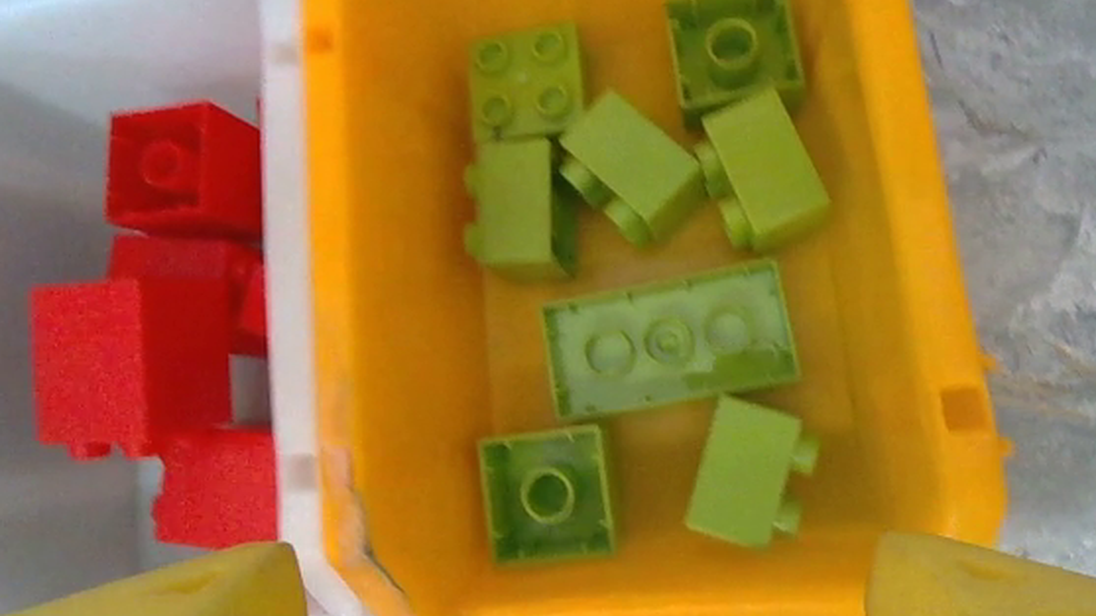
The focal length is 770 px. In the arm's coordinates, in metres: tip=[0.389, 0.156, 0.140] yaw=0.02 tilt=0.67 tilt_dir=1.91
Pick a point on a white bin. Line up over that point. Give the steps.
White bin: pixel (201, 6)
Going straight down, the gripper lands at: (675, 505)
Gap right in the picture: about -0.107 m
Gap up in the picture: about 0.120 m
Picture right, in the arm's axes = (cos(yaw), sin(yaw)) = (cos(0.02), sin(0.02)) = (1.000, 0.020)
Picture up, in the arm's axes = (-sin(yaw), cos(yaw)) = (-0.020, 1.000)
Move = gap right * picture right + gap up * picture up = -0.107 * (1.000, 0.020) + 0.120 * (-0.020, 1.000) = (-0.109, 0.118) m
Goal = tip + move = (0.389, 0.156) + (-0.109, 0.118) = (0.280, 0.274) m
Length of the move = sqrt((-0.109)^2 + 0.118^2) = 0.161 m
Lined up before the move (within 0.02 m)? 0.161 >= 0.02, so no
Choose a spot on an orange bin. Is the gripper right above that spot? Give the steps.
Orange bin: pixel (390, 205)
Going straight down, the gripper lands at: (675, 505)
Gap right in the picture: about -0.058 m
Gap up in the picture: about 0.067 m
Picture right, in the arm's axes = (cos(yaw), sin(yaw)) = (cos(0.02), sin(0.02)) = (1.000, 0.020)
Picture up, in the arm's axes = (-sin(yaw), cos(yaw)) = (-0.020, 1.000)
Move = gap right * picture right + gap up * picture up = -0.058 * (1.000, 0.020) + 0.067 * (-0.020, 1.000) = (-0.059, 0.066) m
Goal = tip + move = (0.389, 0.156) + (-0.059, 0.066) = (0.330, 0.222) m
Length of the move = sqrt((-0.059)^2 + 0.066^2) = 0.089 m
Lined up (within 0.02 m)? 0.089 >= 0.02, so no
